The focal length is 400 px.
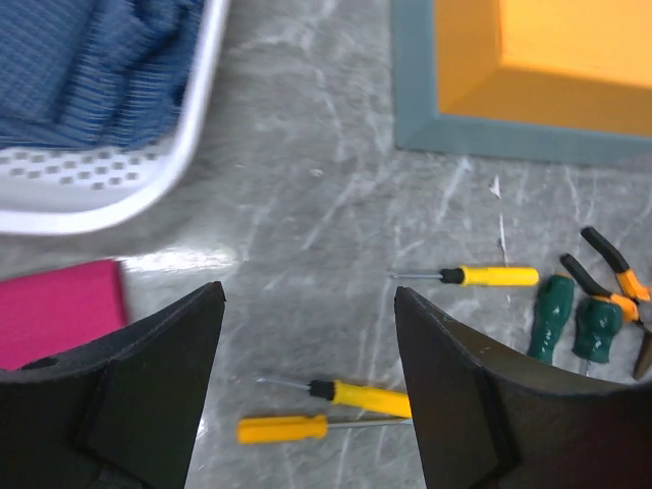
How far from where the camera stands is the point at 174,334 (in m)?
0.102

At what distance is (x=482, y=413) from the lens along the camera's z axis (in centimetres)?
6.9

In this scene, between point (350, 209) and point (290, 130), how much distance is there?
0.084 metres

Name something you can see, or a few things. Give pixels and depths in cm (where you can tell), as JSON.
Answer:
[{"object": "yellow-orange box", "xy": [550, 61], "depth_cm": 22.5}, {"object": "white basket", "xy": [153, 168]}, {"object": "pink cloth", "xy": [56, 311], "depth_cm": 26.3}, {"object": "pliers", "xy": [629, 281], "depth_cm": 39.2}, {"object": "grey table", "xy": [307, 194], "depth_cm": 33.6}]

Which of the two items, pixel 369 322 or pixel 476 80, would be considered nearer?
pixel 476 80

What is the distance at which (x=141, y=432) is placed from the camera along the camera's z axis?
0.280ft

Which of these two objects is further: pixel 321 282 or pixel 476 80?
pixel 321 282

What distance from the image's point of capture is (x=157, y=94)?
28.9 centimetres

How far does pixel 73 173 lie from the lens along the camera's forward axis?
28.9 cm

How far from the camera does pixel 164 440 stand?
9.7 cm

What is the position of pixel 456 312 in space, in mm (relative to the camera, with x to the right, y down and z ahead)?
(119, 59, 359)

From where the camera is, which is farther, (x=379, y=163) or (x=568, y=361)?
(x=568, y=361)

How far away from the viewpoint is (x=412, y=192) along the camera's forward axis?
0.359 meters

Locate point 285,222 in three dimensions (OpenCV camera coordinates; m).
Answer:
(-0.032, -0.020, 0.329)

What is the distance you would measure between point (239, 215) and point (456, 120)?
0.181m

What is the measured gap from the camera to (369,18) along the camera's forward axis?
1.201 feet

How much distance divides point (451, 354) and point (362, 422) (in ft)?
0.885

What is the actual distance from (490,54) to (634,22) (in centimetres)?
10.1
